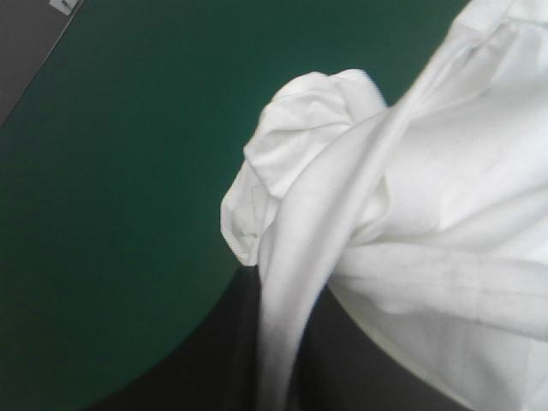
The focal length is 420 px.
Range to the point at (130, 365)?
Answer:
30 cm
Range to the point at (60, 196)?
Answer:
39 cm
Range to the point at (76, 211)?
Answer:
38 cm
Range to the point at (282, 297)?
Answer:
10 cm
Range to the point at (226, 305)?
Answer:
9 cm
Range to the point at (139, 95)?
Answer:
38 cm
